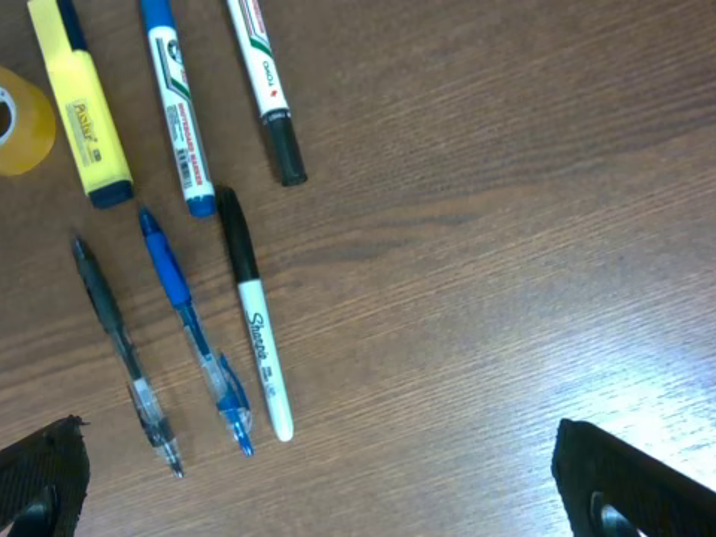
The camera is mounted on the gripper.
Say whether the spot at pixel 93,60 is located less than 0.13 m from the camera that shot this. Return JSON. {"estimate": false}
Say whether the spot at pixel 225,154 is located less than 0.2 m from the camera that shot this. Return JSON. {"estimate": false}
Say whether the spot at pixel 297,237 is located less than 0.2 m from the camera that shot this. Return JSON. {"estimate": false}
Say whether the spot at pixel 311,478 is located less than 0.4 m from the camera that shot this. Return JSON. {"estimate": true}
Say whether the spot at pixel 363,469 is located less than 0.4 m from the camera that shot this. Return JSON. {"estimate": true}
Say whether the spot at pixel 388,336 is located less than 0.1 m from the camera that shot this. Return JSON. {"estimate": false}
